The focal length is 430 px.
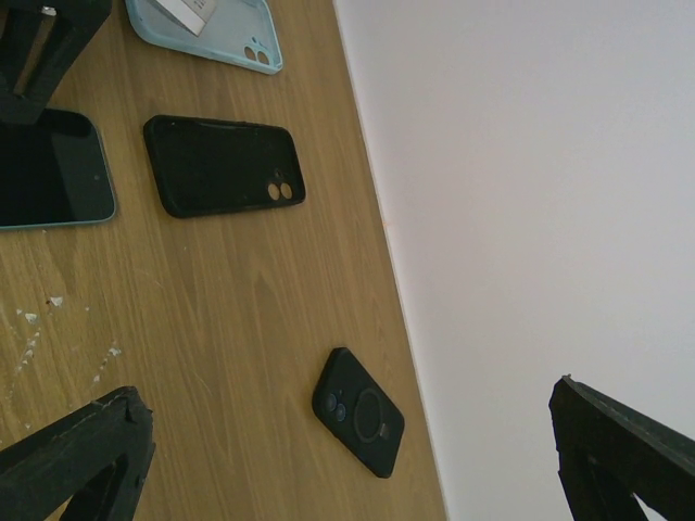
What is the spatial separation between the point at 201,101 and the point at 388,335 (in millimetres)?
328

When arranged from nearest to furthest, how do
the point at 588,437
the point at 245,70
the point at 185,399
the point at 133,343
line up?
the point at 588,437
the point at 133,343
the point at 185,399
the point at 245,70

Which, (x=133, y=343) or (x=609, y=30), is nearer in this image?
(x=133, y=343)

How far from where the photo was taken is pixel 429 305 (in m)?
0.56

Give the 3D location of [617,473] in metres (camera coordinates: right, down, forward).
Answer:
(0.046, 0.037, 0.072)

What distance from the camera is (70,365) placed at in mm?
242

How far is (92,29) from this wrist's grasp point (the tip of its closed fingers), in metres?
0.22

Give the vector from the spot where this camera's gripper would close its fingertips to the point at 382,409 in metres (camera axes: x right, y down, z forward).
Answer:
(0.036, 0.128, 0.367)

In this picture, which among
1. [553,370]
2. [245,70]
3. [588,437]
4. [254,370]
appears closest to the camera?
[588,437]

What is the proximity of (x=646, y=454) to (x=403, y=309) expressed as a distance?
0.51 m

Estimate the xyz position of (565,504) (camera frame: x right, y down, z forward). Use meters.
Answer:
(0.259, 0.290, 0.504)

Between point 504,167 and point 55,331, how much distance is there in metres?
0.44

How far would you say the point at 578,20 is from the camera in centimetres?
41.6

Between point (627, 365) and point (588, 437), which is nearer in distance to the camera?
point (588, 437)

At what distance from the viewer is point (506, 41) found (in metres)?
0.46

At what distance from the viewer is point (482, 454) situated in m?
0.55

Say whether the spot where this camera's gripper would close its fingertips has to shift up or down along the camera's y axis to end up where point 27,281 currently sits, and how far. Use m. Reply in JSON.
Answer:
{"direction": "up", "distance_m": 0.022}

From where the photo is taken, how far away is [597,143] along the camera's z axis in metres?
0.42

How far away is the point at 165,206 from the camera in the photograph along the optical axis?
0.30 meters

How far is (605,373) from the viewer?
0.46 metres

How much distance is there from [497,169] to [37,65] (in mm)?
425

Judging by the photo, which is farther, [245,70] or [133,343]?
[245,70]

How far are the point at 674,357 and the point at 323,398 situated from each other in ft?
1.15

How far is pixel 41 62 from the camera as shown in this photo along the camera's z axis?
0.671 feet

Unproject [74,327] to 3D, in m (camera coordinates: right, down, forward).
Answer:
(-0.161, 0.038, 0.247)

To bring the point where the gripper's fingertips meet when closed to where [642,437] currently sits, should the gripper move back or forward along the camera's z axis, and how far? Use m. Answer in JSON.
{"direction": "back", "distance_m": 0.030}

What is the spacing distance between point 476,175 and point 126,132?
0.37 meters
